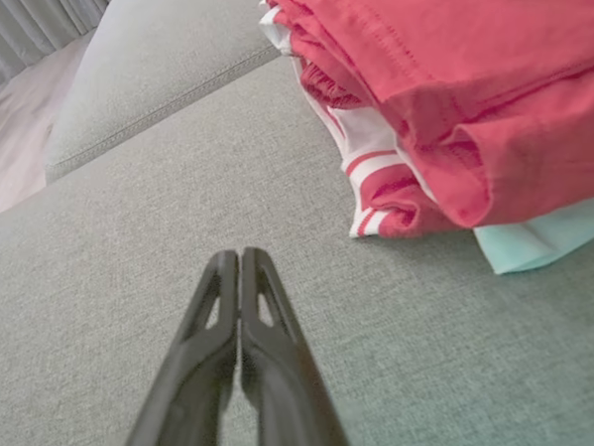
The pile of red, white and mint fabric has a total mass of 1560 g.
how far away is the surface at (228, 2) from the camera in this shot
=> 636 mm
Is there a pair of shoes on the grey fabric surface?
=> No, there are no shoes on the grey fabric surface.
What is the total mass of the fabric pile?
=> 1560 g
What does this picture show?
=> It shows a dark gripper over a grey upholstered seat with a pile of red, white and pale mint fabric on it.
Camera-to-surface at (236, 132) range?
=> 311 mm
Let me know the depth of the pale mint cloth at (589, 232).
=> 168 mm
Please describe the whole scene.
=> A grey upholstered seat fills most of the view, with a pile of mostly red fabric at the upper right that also has white and pale mint parts. The dark jaws of a gripper reach in from the bottom, and a grey cushioned section and a bit of pale floor and curtain-like folds appear at the upper left.
